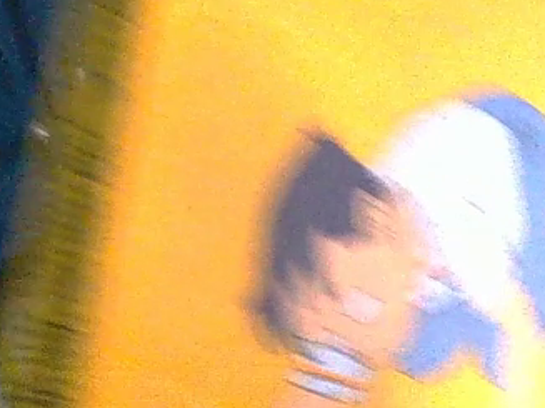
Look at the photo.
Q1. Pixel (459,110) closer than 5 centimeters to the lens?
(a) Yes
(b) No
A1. b

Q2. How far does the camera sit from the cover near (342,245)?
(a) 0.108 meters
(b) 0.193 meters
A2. a

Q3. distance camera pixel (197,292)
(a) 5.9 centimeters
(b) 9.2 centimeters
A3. b

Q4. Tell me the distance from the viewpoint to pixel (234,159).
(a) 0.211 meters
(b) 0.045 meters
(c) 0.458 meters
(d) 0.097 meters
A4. d

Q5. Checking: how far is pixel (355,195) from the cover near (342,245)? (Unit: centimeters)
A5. 0.9 centimeters

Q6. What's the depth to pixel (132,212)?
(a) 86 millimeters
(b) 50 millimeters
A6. a

